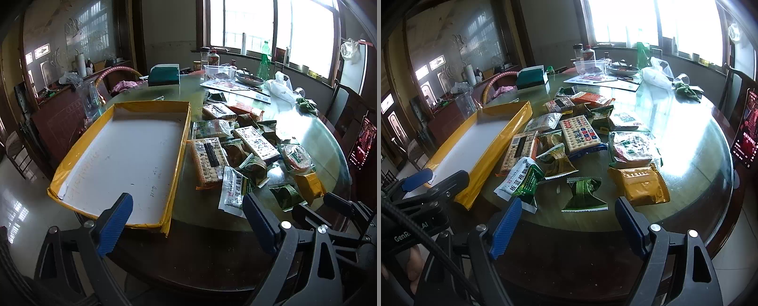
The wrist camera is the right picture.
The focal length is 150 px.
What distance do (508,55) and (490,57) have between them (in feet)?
0.85

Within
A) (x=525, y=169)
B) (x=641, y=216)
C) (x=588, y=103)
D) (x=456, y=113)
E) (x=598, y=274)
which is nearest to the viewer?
(x=641, y=216)

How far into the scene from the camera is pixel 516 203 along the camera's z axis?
99mm

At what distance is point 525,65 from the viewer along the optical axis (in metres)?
1.59

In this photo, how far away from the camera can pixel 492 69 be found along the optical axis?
4.069 feet

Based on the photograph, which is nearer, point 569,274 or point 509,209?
point 509,209

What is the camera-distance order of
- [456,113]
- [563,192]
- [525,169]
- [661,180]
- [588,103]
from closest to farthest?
1. [661,180]
2. [525,169]
3. [563,192]
4. [588,103]
5. [456,113]

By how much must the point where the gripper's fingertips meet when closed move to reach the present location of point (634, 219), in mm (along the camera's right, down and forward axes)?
(41, 1, -51)

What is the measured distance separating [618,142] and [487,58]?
70.93 inches

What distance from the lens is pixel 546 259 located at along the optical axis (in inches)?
6.47

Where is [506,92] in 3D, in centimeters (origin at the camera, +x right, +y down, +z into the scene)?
(-32.6, -35.7, 66.6)

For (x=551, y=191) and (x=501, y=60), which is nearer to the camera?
(x=551, y=191)

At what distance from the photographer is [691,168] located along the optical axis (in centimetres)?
21.1

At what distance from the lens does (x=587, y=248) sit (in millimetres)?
169

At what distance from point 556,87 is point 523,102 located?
0.23 metres

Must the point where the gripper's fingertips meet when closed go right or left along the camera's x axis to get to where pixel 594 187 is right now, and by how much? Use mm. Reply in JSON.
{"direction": "right", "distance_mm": 33}

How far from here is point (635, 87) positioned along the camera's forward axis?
18.01 inches

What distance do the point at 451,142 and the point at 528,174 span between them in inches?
13.22

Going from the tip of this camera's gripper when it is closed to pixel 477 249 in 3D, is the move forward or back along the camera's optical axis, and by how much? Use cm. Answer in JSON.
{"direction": "back", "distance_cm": 7.8}

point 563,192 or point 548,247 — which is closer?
point 548,247

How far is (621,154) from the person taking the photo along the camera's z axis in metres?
0.22

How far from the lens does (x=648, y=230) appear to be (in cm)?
6.8

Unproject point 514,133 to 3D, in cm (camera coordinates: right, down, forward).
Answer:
(-12.2, -6.0, 31.1)

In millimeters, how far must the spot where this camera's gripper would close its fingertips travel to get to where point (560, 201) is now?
104

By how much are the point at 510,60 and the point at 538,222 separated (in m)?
1.98

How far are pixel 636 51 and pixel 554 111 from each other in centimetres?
150.0

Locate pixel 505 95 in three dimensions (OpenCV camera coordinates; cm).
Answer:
(-31.2, -31.4, 62.2)
